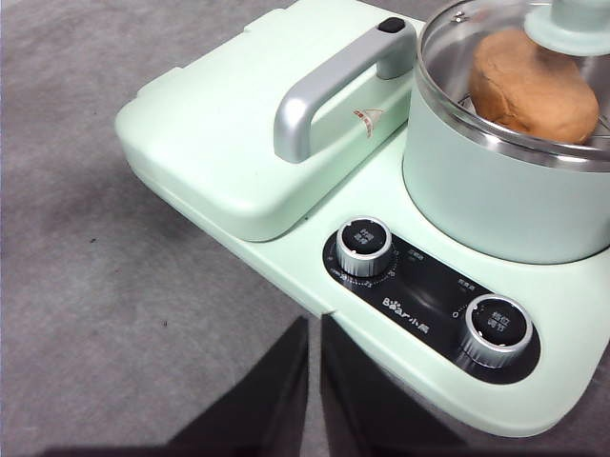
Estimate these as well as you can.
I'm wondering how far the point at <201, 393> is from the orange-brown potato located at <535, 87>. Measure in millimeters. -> approx 273 mm
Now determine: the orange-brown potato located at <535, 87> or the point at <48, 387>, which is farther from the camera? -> The point at <48, 387> lies farther out.
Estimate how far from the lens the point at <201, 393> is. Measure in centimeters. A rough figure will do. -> About 28 cm.
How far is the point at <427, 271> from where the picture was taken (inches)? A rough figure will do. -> I'd say 10 in.
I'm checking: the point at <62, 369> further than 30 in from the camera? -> no
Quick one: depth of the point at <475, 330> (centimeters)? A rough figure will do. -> 22 cm from the camera.
